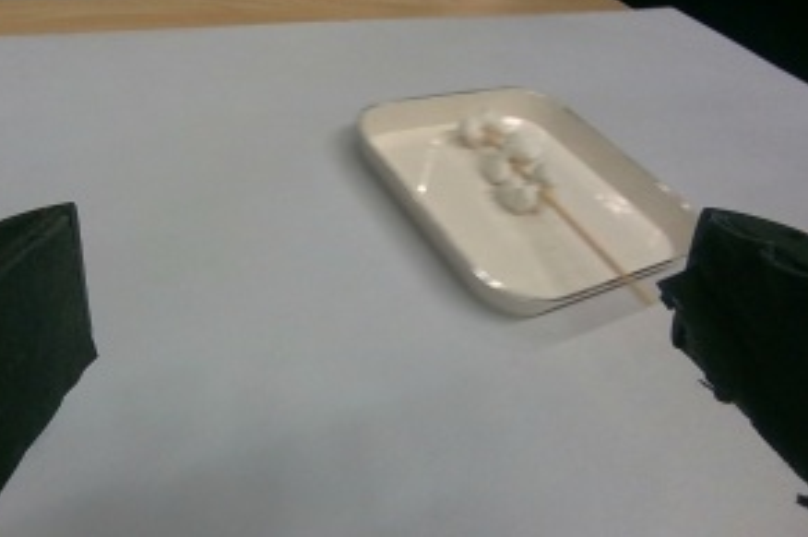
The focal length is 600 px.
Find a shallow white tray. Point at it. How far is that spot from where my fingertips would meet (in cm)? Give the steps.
Where the fingertips would meet: at (375, 245), depth ≈ 11.4 cm
Shallow white tray: at (540, 258), depth ≈ 29.3 cm
Forward = object depth - fingertip depth = 29.3 - 11.4 = 17.9 cm
Right of the fingertips ≈ 9.6 cm
Down from the fingertips ≈ 1.8 cm
Straight-line distance = √(forward² + right² + down²) = √(17.9² + 9.6² + 1.8²) = 20.4 cm
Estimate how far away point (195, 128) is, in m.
0.33
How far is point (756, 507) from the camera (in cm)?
21.6
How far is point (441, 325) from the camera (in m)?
0.25
